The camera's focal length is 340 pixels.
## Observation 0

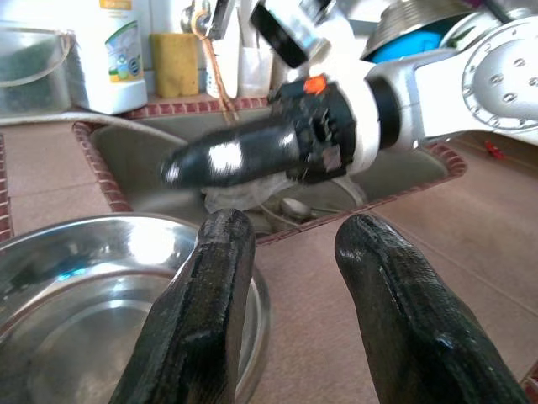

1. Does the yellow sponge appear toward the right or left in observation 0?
left
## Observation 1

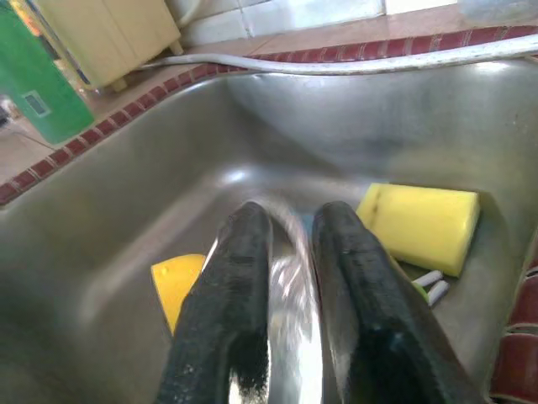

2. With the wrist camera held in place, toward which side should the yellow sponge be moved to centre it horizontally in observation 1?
left
